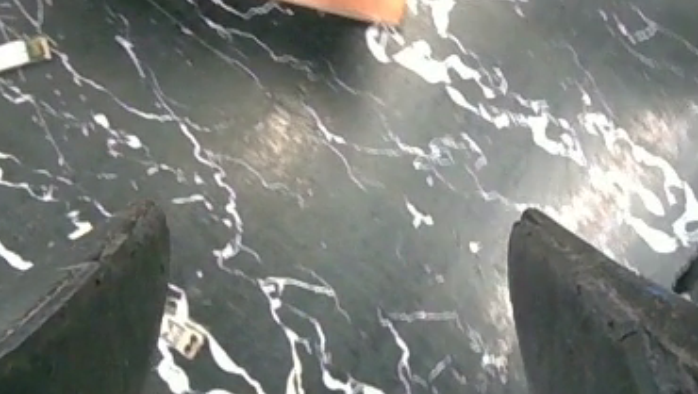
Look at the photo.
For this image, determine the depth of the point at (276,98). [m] 0.453 metres.
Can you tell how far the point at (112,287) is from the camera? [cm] 11.7 centimetres.
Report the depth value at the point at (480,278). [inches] 17.8 inches.
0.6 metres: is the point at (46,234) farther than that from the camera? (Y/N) N.
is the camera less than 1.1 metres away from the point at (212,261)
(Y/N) Y.
